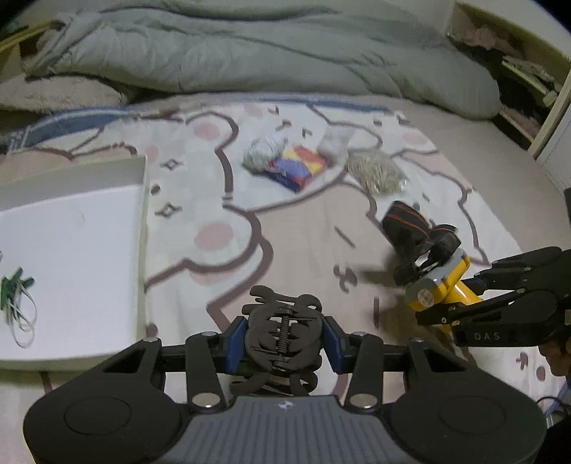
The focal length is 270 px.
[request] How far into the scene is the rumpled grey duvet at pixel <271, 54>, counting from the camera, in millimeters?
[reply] 546 mm
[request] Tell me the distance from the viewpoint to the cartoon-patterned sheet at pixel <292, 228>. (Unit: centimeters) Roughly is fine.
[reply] 32 cm
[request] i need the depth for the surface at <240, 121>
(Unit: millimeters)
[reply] 423 mm
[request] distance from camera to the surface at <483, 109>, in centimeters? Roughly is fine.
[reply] 80 cm
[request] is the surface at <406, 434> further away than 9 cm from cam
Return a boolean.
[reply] false
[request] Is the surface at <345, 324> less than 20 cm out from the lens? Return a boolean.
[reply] false
